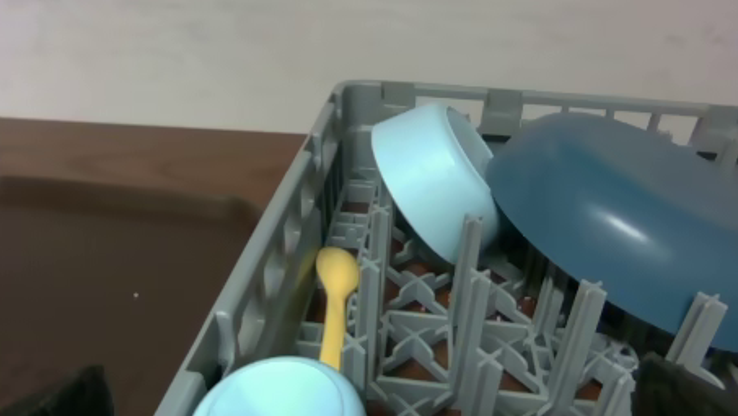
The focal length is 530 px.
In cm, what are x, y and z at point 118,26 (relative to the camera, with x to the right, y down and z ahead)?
(-27.6, -19.9, 57.6)

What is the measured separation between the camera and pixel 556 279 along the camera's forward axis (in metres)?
0.30

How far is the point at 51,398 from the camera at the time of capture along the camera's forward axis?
0.260ft

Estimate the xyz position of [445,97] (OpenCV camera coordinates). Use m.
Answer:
(0.068, -0.099, 0.475)

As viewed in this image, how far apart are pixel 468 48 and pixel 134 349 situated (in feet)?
1.43

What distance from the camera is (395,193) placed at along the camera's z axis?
32.5 cm

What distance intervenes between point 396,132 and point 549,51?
30.0 cm

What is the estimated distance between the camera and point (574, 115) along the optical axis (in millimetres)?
376

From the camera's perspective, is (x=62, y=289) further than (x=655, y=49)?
No

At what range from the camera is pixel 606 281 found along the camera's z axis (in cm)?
26.6

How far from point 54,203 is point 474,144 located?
36.9cm

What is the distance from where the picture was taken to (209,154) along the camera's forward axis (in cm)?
56.6

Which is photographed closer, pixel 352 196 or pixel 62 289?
pixel 62 289

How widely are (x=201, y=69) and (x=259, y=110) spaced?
0.08 metres

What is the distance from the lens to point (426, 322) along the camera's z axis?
1.087 feet

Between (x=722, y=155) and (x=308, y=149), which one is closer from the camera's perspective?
(x=308, y=149)

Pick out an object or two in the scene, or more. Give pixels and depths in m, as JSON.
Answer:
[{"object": "large dark brown serving tray", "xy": [8, 276], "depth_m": 0.373}, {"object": "blue plate", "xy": [645, 225], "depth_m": 0.266}, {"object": "grey rack", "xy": [272, 291], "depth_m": 0.262}]

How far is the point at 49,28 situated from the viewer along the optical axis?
0.58 metres
